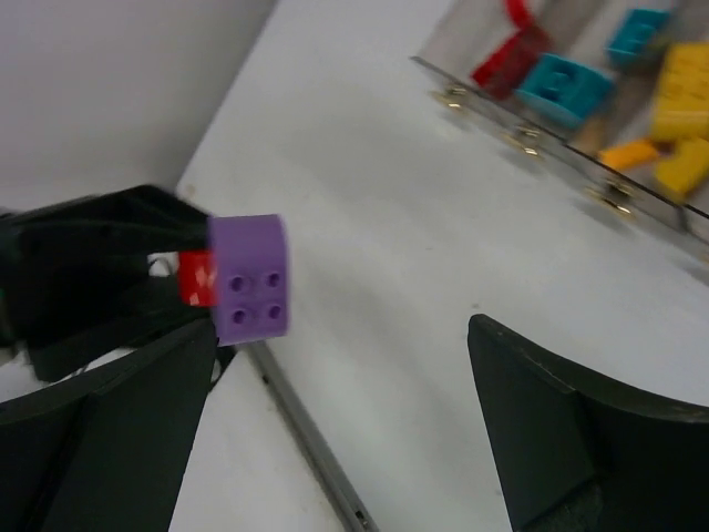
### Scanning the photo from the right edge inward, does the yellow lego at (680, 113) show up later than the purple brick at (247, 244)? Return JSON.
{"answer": "no"}

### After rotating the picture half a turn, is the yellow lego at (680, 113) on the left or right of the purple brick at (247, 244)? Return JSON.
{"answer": "left"}

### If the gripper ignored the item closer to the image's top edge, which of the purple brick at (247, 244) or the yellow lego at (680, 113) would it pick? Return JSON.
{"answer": "the purple brick"}

